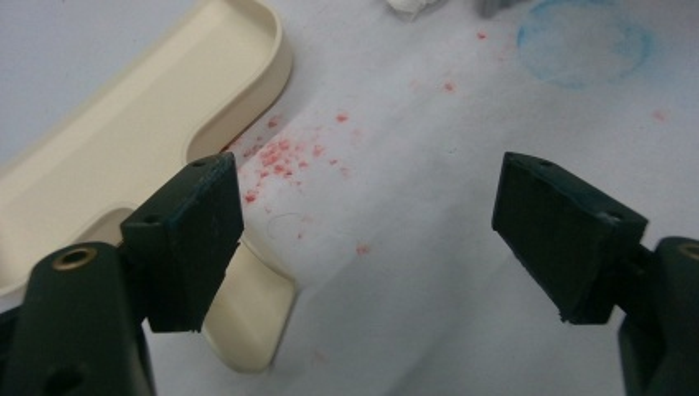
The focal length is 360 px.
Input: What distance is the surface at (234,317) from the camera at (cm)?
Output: 12.6 cm
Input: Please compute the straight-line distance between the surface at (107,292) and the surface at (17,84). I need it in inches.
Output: 10.0 in
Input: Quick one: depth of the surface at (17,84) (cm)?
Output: 22.8 cm
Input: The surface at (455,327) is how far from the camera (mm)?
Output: 109 mm
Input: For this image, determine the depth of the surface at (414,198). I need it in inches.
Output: 5.1 in
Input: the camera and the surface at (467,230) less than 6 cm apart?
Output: nope
